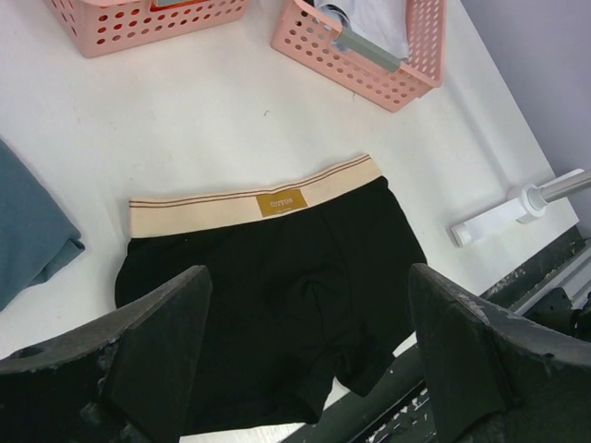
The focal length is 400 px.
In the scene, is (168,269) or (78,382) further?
(168,269)

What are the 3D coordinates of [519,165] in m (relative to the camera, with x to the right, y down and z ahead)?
(0.371, -0.092, 0.640)

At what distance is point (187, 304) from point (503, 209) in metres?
0.544

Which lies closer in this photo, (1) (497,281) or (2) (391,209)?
(2) (391,209)

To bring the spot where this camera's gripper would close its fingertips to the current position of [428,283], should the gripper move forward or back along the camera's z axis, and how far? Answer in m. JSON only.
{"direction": "back", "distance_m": 0.030}

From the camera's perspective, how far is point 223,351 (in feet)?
1.136

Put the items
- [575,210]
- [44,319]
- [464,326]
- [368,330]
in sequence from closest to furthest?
[464,326], [44,319], [368,330], [575,210]

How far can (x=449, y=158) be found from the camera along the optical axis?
566 mm

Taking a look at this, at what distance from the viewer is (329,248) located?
42.4 cm

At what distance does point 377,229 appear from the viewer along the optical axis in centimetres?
46.0

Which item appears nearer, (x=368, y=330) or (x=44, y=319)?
(x=44, y=319)

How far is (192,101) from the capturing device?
1.370 feet

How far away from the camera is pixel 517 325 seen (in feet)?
0.278

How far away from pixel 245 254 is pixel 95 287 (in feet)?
0.421

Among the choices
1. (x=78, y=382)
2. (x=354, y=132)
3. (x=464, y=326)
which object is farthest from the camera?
(x=354, y=132)

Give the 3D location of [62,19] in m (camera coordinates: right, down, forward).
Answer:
(-0.213, -0.184, 0.372)

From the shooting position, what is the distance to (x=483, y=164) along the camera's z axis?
1.956 feet

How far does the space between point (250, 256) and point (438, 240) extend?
0.843 ft

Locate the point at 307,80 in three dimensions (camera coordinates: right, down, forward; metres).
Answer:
(0.016, -0.175, 0.496)

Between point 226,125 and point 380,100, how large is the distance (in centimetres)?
21.8

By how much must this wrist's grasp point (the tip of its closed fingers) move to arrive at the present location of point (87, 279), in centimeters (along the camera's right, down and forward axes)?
(-17.1, 2.7, 17.6)

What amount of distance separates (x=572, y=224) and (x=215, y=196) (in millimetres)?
615

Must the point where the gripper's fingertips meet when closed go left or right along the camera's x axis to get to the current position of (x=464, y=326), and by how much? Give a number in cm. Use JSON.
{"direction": "right", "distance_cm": 3.4}

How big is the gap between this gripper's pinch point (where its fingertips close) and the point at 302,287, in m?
0.246

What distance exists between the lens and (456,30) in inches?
27.03

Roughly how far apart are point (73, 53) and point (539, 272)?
0.660 metres

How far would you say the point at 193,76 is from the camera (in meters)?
0.428
